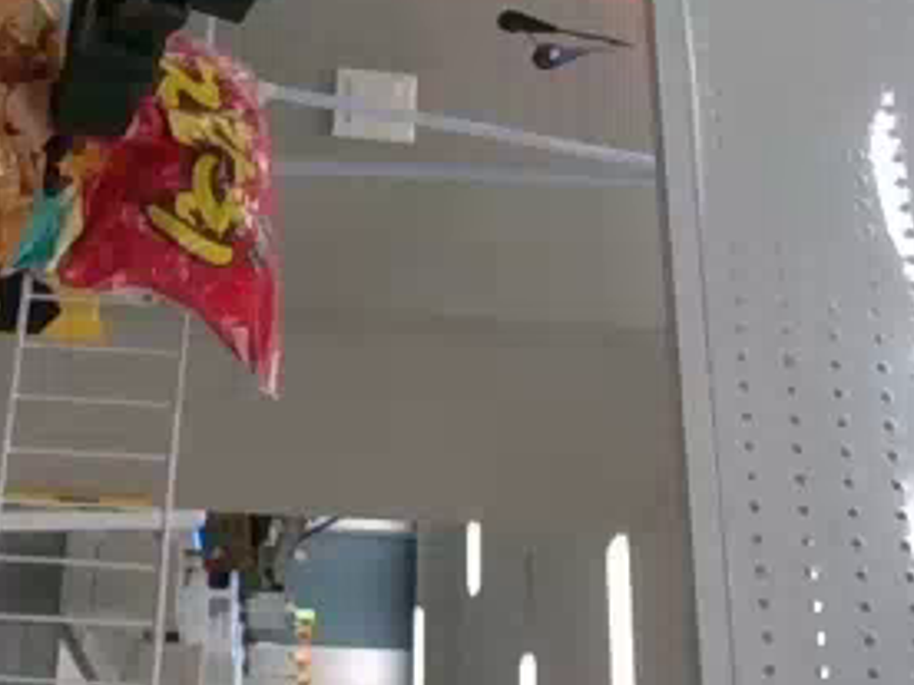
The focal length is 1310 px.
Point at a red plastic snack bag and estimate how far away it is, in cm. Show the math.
Location: (173, 193)
Opposite edges: (81, 215), (273, 215)
Apparent span = 273 − 81 = 192 px
Physical span ≈ 8.2 cm
Depth = focal length × physical span / apparent span = 1310 × 8.2 / 192 = 55.9 cm
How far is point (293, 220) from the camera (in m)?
1.833
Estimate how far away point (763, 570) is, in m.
0.615
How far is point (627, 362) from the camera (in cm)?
189.8
